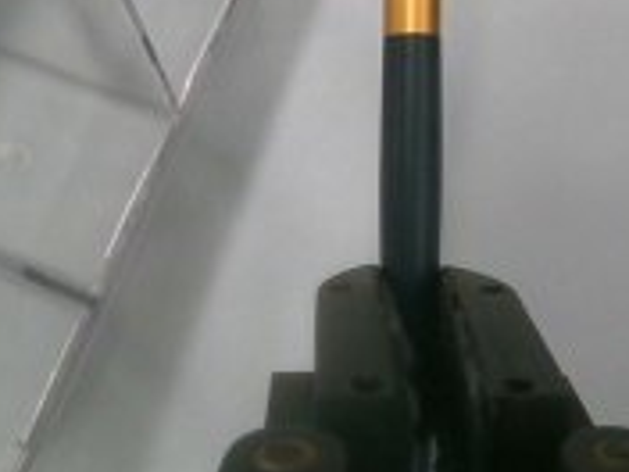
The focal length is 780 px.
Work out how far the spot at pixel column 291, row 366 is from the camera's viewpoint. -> 5.9 inches
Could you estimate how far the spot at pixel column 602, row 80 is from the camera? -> 6.5 inches
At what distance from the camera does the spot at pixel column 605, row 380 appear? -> 6.0 inches
